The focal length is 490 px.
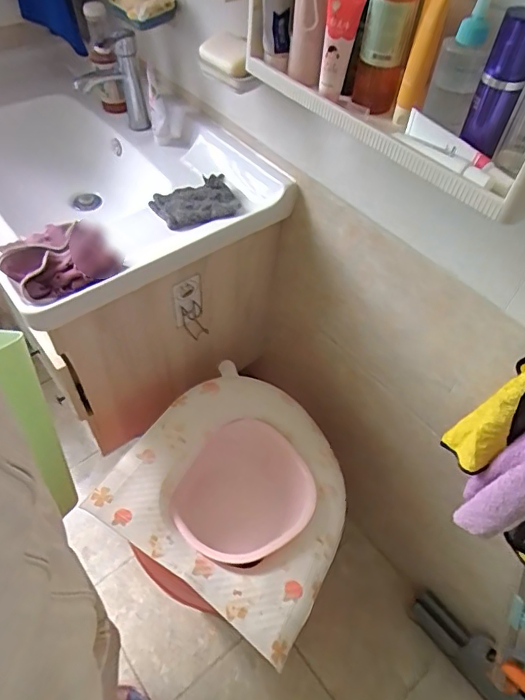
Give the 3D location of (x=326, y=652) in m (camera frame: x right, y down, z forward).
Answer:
(0.136, 0.646, 1.089)

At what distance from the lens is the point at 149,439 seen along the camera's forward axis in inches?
32.55

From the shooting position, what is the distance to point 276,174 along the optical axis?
2.682 ft

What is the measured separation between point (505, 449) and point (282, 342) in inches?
21.63

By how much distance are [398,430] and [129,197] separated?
2.306 ft

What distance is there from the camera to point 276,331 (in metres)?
1.083

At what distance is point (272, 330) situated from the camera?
1092 mm

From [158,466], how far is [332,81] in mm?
622

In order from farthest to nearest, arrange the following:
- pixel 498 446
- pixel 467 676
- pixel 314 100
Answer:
pixel 467 676, pixel 498 446, pixel 314 100

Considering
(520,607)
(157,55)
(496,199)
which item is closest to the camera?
(496,199)

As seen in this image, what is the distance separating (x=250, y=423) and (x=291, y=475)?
0.426 feet

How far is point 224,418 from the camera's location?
90.9 centimetres

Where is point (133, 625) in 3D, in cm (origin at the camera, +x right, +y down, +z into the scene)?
(-28.6, 60.4, 111.1)

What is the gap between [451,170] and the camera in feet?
1.515

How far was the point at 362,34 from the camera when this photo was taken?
52.2 centimetres

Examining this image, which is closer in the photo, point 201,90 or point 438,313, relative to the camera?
point 438,313

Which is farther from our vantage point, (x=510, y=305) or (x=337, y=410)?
(x=337, y=410)

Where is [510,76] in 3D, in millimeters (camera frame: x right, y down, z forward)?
(215, -237, 409)

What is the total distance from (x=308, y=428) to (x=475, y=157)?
60.6 cm

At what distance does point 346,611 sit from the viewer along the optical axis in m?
1.123

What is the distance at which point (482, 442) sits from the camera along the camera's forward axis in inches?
24.98

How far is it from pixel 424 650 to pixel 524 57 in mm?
1123

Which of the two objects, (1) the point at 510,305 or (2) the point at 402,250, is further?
(2) the point at 402,250
